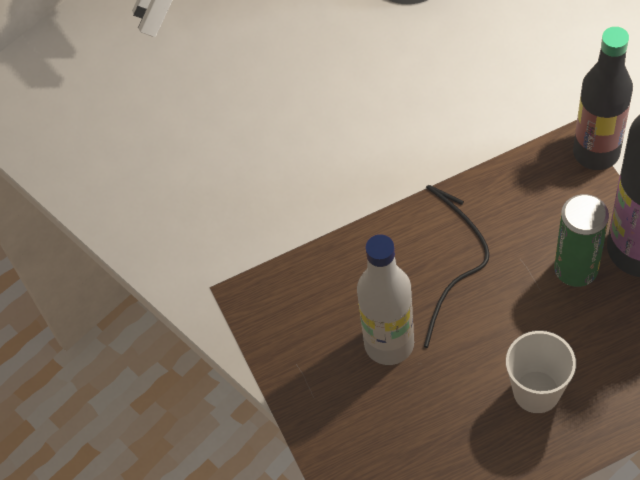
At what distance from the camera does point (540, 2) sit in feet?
6.025

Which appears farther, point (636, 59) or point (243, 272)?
point (636, 59)

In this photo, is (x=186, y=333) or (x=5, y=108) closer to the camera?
(x=186, y=333)

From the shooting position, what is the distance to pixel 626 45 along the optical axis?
1.507 meters

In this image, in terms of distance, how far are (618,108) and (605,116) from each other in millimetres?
19

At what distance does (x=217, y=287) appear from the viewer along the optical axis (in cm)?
165.6

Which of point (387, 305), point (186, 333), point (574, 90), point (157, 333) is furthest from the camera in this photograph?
point (157, 333)

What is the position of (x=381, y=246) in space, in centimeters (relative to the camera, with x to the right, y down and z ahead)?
(6.4, 0.7, 139.9)

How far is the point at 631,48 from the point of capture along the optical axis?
5.853 feet

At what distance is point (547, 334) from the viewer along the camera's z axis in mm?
1495

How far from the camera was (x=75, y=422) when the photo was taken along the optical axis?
2.430m

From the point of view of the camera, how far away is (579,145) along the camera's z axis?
1.672 metres

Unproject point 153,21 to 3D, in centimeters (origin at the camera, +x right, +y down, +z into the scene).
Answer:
(-21.2, -27.9, 170.3)

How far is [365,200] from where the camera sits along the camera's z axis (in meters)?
1.701

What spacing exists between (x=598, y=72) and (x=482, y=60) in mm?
268

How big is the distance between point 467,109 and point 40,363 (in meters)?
1.105

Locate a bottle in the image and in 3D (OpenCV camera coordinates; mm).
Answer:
(385, 304), at (71, 70, 1457)

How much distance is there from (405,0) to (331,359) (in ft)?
1.789
